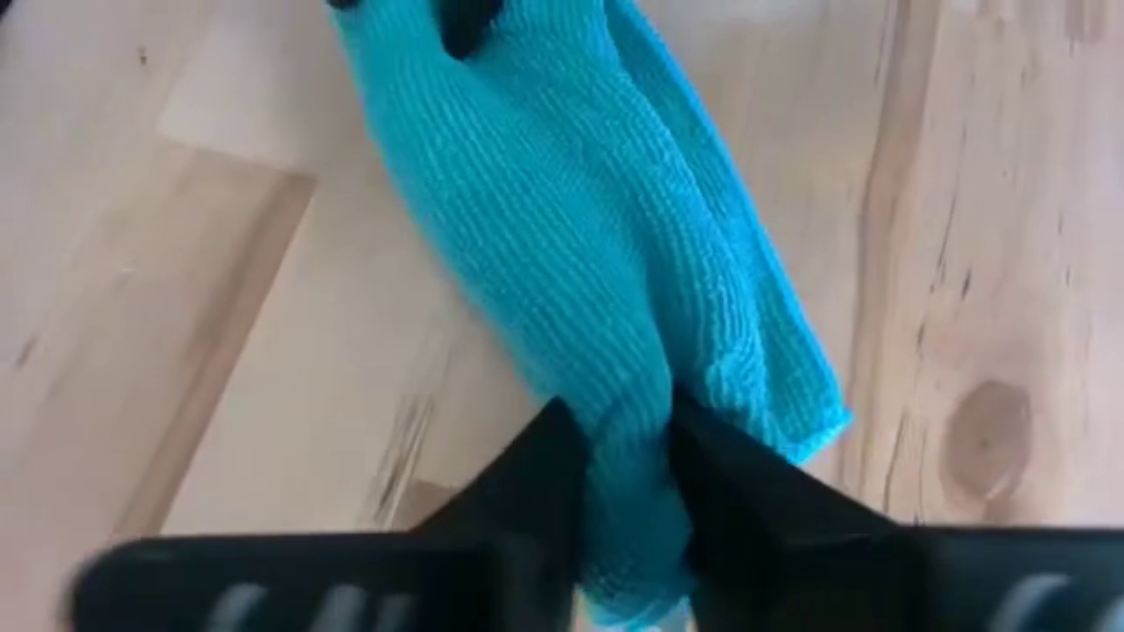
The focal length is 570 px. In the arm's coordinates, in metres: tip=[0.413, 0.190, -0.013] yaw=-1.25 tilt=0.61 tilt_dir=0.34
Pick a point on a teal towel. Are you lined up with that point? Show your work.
Teal towel: pixel (555, 158)
Where the gripper would land, going straight down: (623, 415)
Error right in the image ≈ -0.013 m
Error up in the image ≈ 0.044 m
Image right, in the arm's axes = (cos(yaw), sin(yaw)) = (cos(-1.25), sin(-1.25)) = (0.315, -0.949)
Image up, in the arm's axes = (-sin(yaw), cos(yaw)) = (0.949, 0.315)
Move = error right · image right + error up · image up = -0.013 · (0.315, -0.949) + 0.044 · (0.949, 0.315) = (0.038, 0.026) m
Target = tip + move = (0.413, 0.190) + (0.038, 0.026) = (0.451, 0.216) m
Length of the move = √(0.038² + 0.026²) = 0.046 m
Lined up (within 0.02 m)? 0.046 ≥ 0.02, so no
